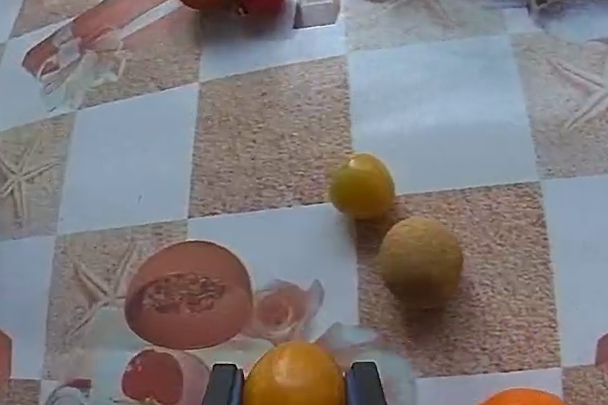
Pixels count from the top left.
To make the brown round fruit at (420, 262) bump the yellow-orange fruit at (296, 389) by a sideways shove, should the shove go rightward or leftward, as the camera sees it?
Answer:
Leftward
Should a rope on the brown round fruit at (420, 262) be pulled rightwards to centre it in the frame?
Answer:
No
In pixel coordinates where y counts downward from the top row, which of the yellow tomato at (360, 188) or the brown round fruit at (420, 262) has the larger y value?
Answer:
The brown round fruit
